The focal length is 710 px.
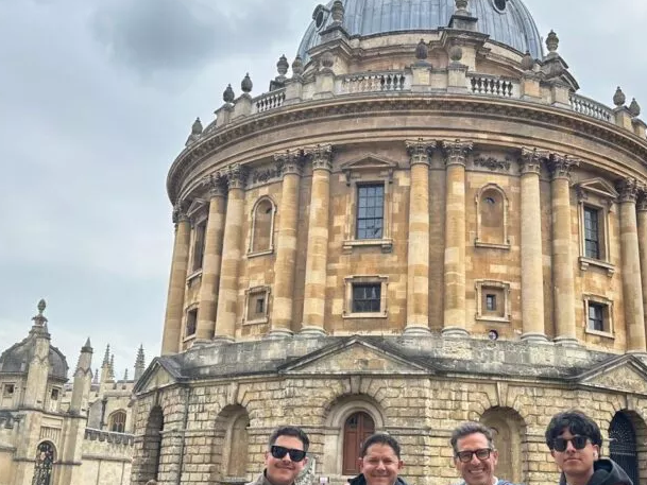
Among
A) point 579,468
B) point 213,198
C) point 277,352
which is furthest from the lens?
point 213,198

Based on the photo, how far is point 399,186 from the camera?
92.2 feet

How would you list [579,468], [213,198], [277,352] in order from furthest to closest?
[213,198], [277,352], [579,468]

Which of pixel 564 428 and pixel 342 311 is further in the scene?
pixel 342 311

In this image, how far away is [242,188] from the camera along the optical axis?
103 feet

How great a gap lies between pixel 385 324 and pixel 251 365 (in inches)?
209

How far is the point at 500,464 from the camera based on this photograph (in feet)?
79.8

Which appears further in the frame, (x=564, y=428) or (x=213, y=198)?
(x=213, y=198)

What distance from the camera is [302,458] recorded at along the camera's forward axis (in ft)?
15.5

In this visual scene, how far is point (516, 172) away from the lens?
28211mm

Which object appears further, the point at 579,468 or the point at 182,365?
the point at 182,365

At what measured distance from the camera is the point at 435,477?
23.2m

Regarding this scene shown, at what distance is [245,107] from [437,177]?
958cm

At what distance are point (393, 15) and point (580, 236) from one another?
629 inches

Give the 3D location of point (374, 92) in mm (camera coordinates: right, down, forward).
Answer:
(2032, -5845, 28173)

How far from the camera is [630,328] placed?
28313 millimetres

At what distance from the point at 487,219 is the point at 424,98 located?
5.33m

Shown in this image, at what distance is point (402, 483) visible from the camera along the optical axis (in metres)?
4.65

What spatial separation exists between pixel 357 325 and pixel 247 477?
6.86 m

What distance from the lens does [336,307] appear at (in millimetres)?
27274

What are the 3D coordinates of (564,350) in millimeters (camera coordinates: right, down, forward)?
(8901, 3985, 25449)

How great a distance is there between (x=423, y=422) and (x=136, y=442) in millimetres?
14451

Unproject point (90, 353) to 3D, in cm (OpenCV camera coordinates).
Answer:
(-1933, 937, 6066)
